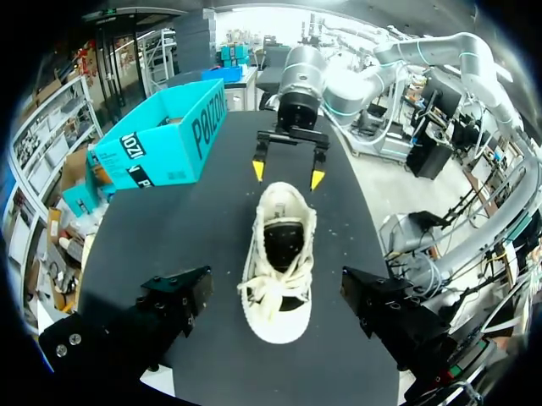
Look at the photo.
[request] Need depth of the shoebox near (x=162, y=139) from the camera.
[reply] 27.7 cm
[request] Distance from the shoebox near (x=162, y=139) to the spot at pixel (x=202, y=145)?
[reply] 13.2 cm
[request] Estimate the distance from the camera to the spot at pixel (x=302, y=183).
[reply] 40.6 cm
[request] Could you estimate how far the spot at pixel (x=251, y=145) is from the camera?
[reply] 48.6 cm
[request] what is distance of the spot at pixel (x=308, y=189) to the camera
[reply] 39.5 cm
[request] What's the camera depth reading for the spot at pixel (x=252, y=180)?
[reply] 40.1 cm
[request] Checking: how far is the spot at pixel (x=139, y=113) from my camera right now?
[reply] 42.3 cm
